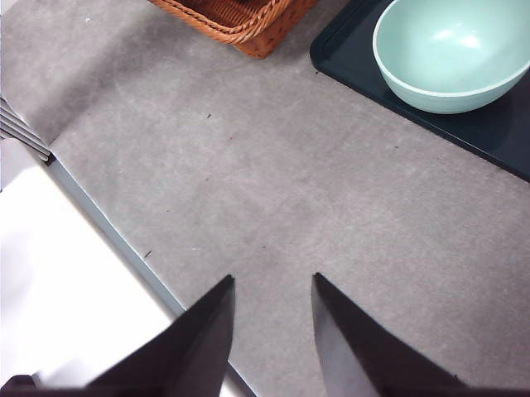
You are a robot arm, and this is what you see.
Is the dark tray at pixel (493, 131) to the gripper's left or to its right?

right

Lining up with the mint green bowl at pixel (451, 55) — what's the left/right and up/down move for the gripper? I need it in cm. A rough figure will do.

right: 16 cm and up: 7 cm

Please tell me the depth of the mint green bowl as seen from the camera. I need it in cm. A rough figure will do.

about 34 cm

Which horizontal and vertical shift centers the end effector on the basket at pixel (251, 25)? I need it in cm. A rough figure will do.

left: 2 cm and up: 10 cm

